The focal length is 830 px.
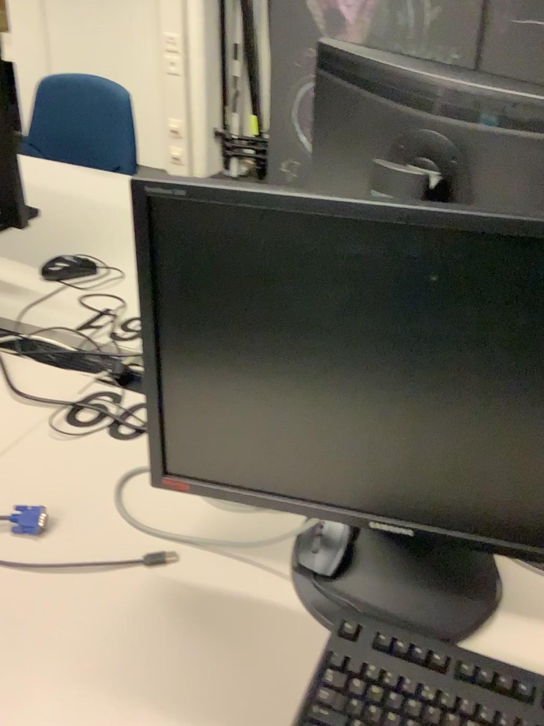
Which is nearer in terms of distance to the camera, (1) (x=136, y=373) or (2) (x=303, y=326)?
(2) (x=303, y=326)

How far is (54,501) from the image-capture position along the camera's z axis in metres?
1.10

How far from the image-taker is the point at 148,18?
413 cm

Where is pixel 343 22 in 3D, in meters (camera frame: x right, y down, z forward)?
(0.33, -1.59, 3.76)

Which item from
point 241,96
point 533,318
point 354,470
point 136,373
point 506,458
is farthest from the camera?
point 241,96

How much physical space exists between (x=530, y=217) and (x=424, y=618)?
18.0 inches

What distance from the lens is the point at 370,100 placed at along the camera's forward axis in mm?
1346

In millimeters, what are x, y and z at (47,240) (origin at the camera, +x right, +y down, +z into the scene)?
(-493, -269, 1821)

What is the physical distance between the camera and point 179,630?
0.92 meters

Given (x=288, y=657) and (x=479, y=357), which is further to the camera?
(x=288, y=657)

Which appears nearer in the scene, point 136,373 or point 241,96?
point 136,373

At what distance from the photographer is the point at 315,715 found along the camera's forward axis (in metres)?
0.81

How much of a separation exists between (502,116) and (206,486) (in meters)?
0.70

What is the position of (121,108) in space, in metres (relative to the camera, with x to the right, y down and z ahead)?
(-0.42, -0.71, 2.28)

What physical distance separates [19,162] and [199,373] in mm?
1681

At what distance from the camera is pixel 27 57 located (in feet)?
14.8

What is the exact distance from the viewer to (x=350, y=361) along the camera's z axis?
2.68 ft

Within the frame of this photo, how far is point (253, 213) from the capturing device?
774 mm

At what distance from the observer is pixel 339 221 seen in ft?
2.47

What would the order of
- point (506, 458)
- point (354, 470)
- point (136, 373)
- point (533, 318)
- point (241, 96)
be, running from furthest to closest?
1. point (241, 96)
2. point (136, 373)
3. point (354, 470)
4. point (506, 458)
5. point (533, 318)

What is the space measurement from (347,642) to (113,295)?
924 millimetres

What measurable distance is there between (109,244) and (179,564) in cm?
96

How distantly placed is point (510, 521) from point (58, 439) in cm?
66
